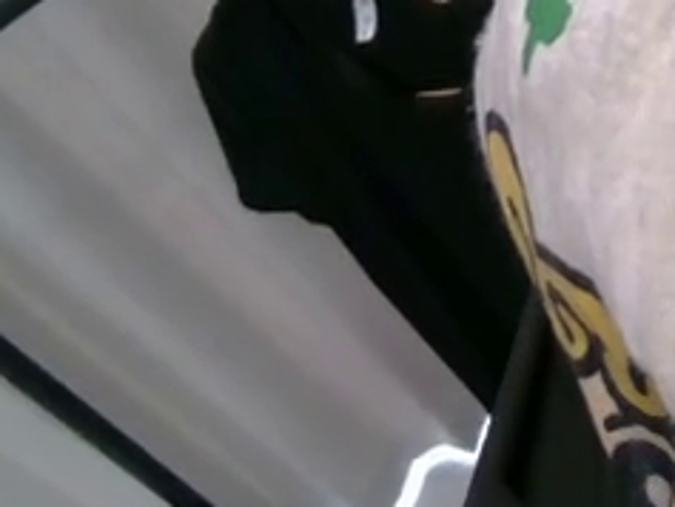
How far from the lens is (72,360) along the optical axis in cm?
130.8

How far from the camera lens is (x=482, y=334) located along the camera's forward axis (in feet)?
2.982

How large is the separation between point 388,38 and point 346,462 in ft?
3.525

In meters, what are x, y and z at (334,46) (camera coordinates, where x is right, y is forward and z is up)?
(0.001, 0.690, 0.150)

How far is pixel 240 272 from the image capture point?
1343mm

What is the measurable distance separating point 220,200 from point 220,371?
28.9 cm

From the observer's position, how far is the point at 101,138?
3.849ft

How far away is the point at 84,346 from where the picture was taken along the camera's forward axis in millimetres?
1309

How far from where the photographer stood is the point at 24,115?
1135 mm

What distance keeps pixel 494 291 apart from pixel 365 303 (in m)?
0.635

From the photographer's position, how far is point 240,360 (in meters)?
1.428

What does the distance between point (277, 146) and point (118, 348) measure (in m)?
0.597

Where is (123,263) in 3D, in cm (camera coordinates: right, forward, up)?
(-26.0, 126.9, -1.3)

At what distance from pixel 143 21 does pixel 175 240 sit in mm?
293

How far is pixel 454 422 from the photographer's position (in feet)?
5.480

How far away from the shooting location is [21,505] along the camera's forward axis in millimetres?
1357

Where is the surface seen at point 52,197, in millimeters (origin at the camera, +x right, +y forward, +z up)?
(-323, 1191, 66)

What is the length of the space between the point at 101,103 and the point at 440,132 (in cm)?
57.1
